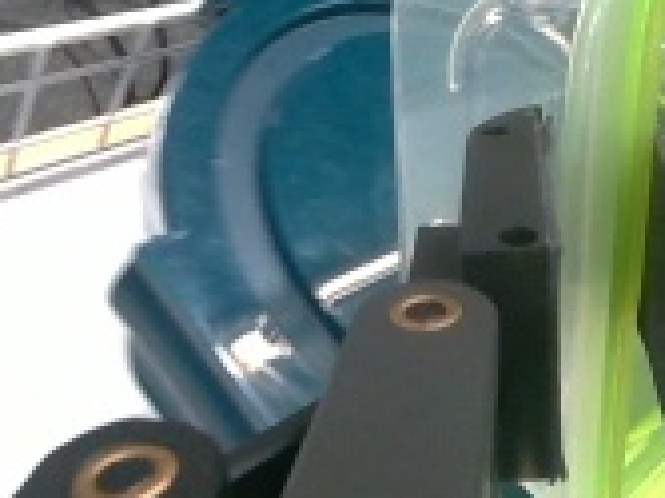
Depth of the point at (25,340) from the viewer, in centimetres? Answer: Around 22.0 cm
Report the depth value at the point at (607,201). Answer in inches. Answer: Around 3.8 in
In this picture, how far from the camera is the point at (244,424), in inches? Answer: Around 6.0 in
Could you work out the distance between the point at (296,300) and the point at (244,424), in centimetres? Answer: Around 2.6 cm
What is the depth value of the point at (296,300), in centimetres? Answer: Around 16.6 cm
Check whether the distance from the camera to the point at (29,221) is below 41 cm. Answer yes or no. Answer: Yes
